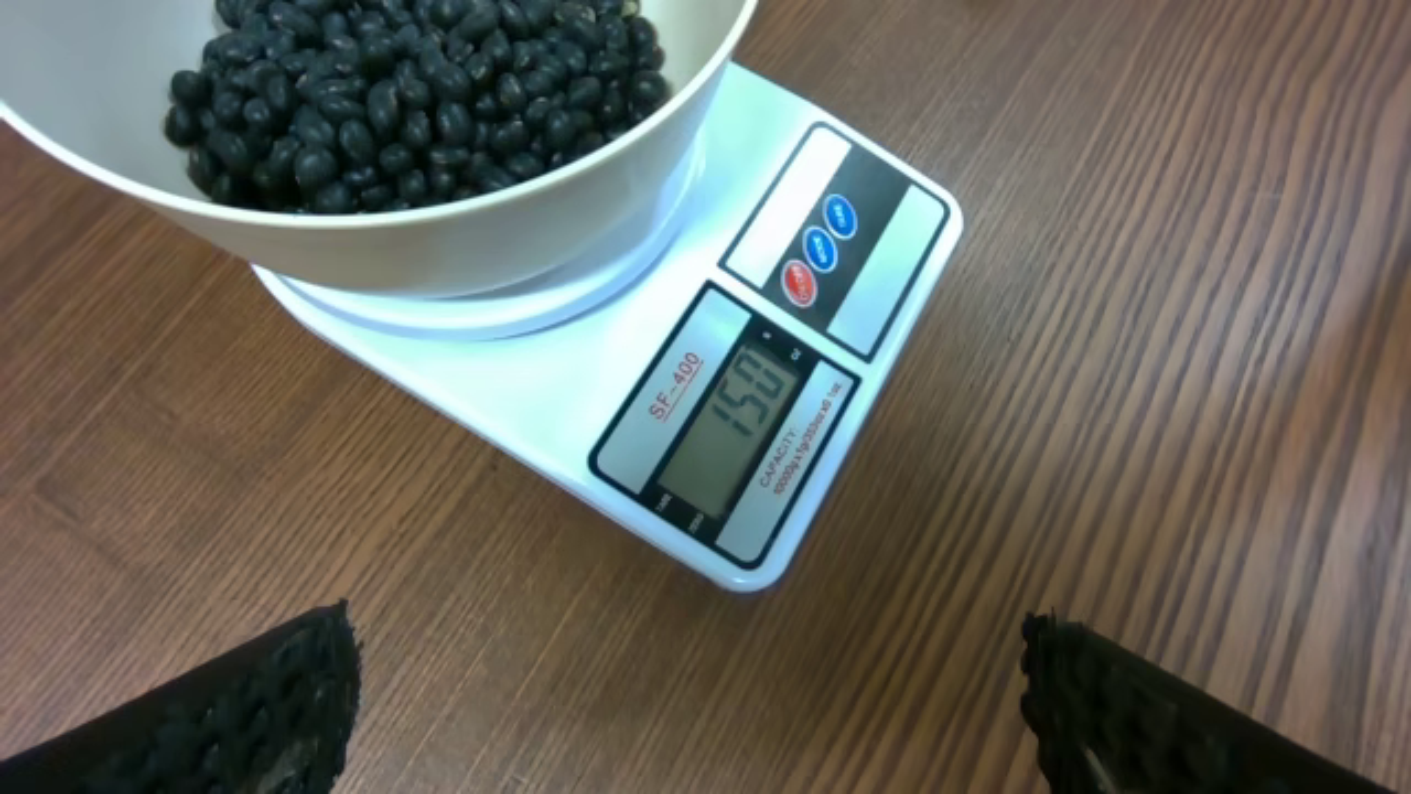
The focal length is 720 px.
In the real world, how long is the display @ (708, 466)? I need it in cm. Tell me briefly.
I'd guess 5 cm.
